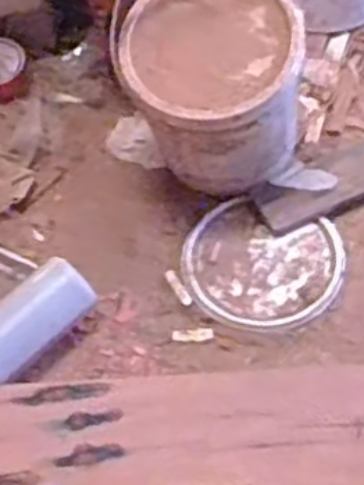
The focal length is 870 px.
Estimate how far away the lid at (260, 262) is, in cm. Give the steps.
Edges: (178, 268), (346, 267)
Physical size ≈ 18.7 cm
Size in pixels = √((346 - 178)² + (268 - 267)²) = 168 px
Depth = focal length × physical size / size in pixels = 870 × 18.7 / 168 = 96.8 cm
